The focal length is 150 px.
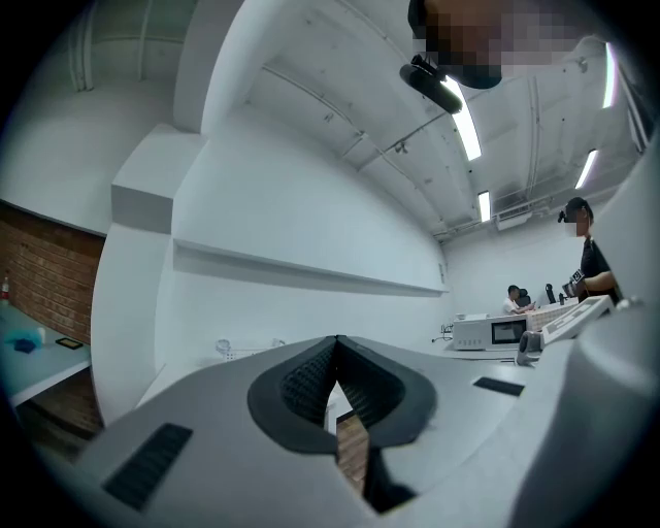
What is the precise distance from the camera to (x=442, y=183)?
2.089 meters

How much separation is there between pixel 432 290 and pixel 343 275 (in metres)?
2.277

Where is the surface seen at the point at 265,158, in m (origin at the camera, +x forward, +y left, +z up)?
(1.065, 0.532, 0.848)

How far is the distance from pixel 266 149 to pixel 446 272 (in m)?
4.383

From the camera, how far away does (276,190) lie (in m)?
1.073

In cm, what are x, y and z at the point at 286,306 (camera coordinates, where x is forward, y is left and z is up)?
(108.4, 32.9, -32.2)

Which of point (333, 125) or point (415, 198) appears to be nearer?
point (333, 125)

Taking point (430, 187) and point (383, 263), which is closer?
point (383, 263)

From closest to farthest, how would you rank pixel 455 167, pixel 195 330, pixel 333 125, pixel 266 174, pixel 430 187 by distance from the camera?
pixel 195 330
pixel 266 174
pixel 333 125
pixel 455 167
pixel 430 187

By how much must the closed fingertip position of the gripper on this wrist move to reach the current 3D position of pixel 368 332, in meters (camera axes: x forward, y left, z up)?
(1.405, -0.381, -0.677)

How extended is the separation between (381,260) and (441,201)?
6.894 feet

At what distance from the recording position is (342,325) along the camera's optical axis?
134.5 cm

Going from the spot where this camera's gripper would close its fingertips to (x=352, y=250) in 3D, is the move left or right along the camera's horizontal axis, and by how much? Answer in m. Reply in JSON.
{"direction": "right", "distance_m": 0.184}

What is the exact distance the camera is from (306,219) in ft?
3.871

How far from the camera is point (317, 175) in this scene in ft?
4.493

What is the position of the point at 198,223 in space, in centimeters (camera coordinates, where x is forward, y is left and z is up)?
(70.9, 75.2, 22.4)

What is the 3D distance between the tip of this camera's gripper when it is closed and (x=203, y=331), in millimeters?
1046

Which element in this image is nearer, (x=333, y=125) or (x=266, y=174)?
(x=266, y=174)

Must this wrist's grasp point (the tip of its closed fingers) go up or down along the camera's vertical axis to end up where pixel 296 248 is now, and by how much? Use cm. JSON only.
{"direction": "up", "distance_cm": 15.7}

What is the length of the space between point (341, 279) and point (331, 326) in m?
0.438

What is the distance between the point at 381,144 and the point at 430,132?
0.661 m

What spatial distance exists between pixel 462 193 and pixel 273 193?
3176 mm

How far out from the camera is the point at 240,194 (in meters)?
0.895

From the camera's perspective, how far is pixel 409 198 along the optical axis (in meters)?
2.354

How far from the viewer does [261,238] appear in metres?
0.931

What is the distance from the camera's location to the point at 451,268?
3660 millimetres

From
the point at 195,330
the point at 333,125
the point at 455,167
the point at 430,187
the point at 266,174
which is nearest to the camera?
the point at 195,330
